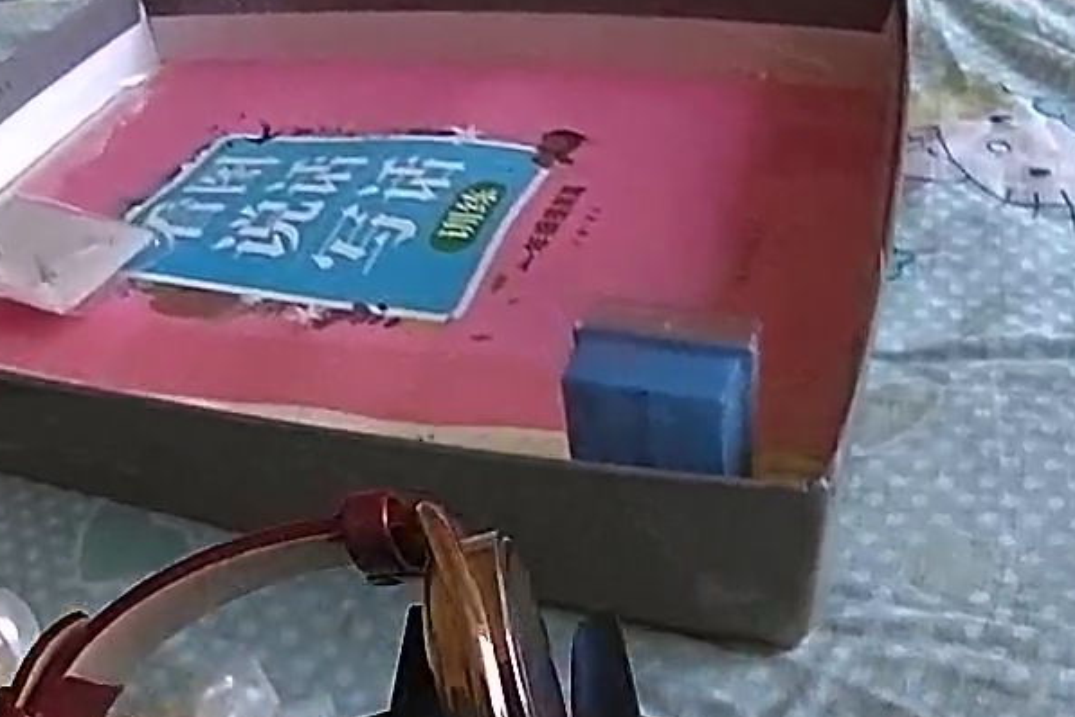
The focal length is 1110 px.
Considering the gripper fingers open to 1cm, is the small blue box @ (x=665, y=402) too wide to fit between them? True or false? True.
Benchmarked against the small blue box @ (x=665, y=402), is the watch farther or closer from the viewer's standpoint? Closer.
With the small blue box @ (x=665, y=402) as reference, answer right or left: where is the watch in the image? Left.
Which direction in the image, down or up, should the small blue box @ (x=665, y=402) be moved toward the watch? Down.
